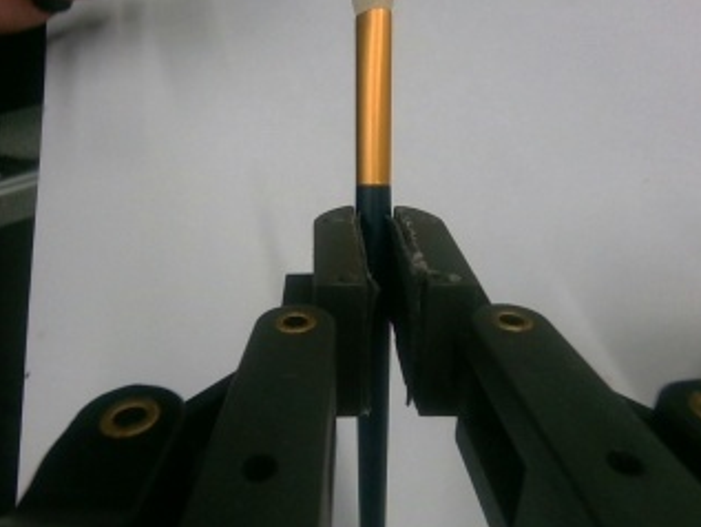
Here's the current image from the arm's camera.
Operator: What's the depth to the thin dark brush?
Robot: 9.8 cm
